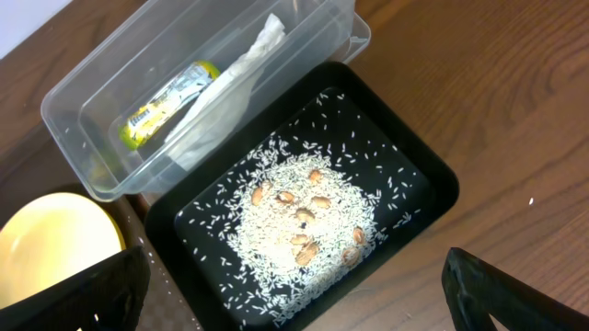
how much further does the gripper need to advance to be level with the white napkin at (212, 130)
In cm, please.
22 cm.
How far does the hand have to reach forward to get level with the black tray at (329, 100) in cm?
26 cm.
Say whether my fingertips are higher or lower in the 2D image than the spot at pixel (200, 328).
Higher.
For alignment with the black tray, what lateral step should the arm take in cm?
4 cm to the right.
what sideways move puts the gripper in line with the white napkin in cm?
8 cm to the left.
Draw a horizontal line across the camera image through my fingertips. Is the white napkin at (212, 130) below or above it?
Above.
